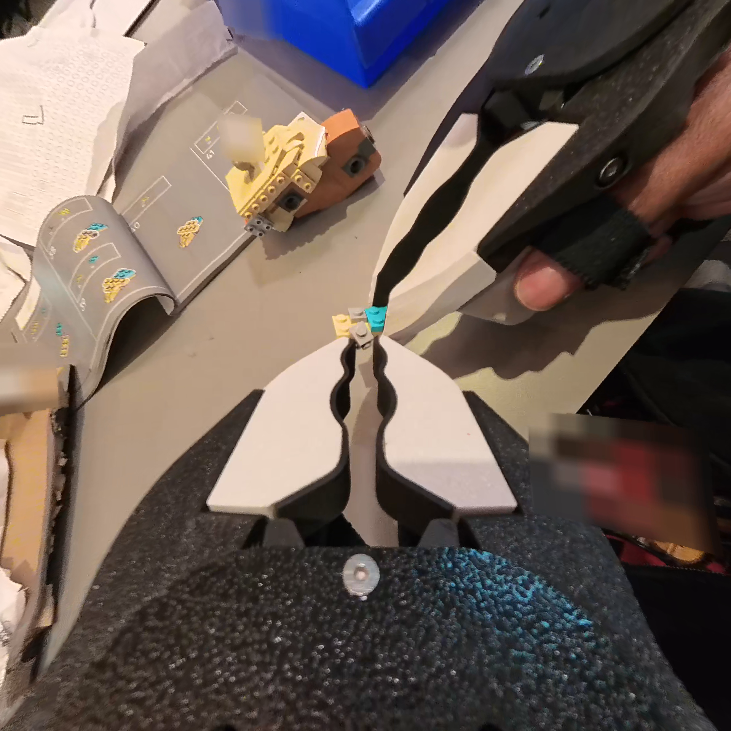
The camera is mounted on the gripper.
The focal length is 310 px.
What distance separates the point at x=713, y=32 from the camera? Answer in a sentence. By my estimate, the point at x=713, y=32 is 0.069 metres from the camera.
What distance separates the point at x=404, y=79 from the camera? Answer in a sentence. By my estimate, the point at x=404, y=79 is 0.238 metres from the camera.
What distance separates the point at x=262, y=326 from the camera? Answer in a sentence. By my estimate, the point at x=262, y=326 is 0.229 metres from the camera.
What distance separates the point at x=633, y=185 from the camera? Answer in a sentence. By my estimate, the point at x=633, y=185 is 0.094 metres from the camera.
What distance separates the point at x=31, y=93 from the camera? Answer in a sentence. By my estimate, the point at x=31, y=93 is 0.287 metres from the camera.
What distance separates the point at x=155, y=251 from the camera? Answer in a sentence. By my estimate, the point at x=155, y=251 is 0.263 metres from the camera.
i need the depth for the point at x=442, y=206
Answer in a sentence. The point at x=442, y=206 is at a depth of 0.134 metres.
